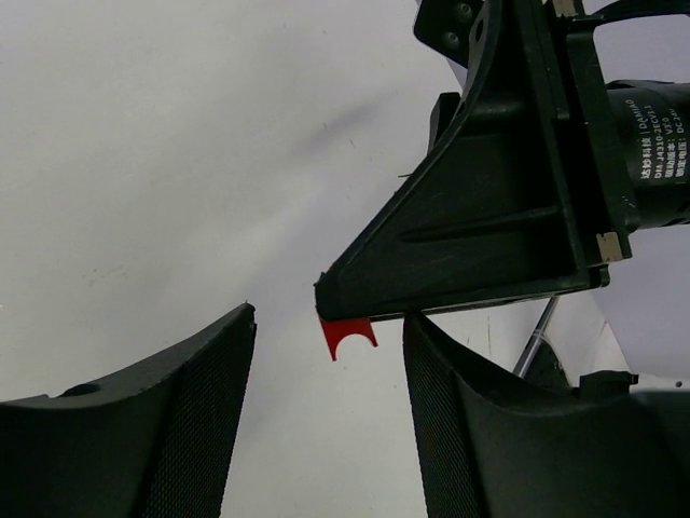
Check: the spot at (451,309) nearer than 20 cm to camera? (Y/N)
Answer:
Y
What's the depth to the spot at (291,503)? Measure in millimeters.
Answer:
About 348 mm
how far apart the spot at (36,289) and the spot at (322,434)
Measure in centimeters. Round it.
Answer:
About 25 cm
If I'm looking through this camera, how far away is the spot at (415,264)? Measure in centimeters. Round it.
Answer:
About 13 cm
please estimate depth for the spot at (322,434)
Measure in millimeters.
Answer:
About 378 mm
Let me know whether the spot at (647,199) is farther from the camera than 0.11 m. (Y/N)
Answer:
Y
